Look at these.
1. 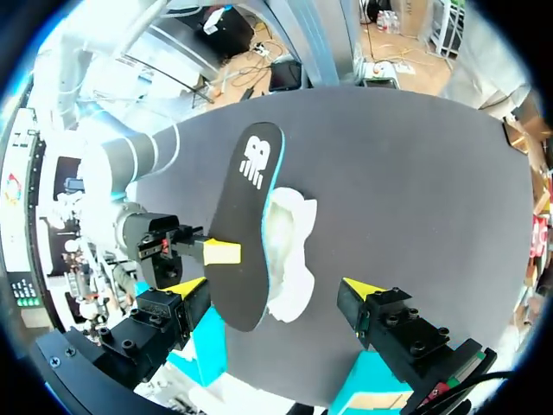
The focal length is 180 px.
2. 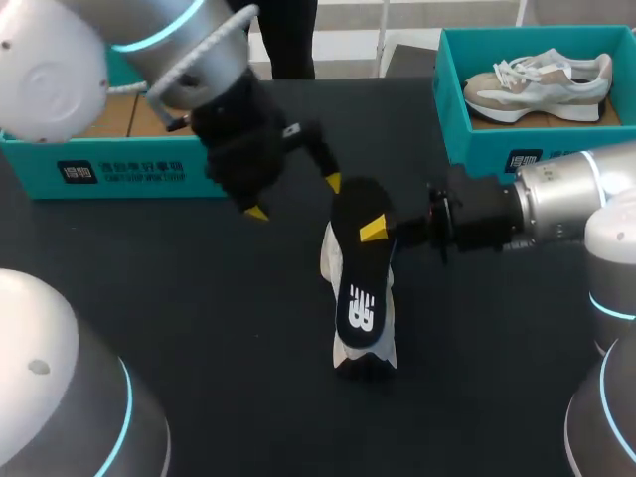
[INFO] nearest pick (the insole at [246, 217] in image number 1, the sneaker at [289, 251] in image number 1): insole
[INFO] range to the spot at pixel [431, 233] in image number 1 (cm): 27
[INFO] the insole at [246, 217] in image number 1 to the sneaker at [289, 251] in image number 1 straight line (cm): 14
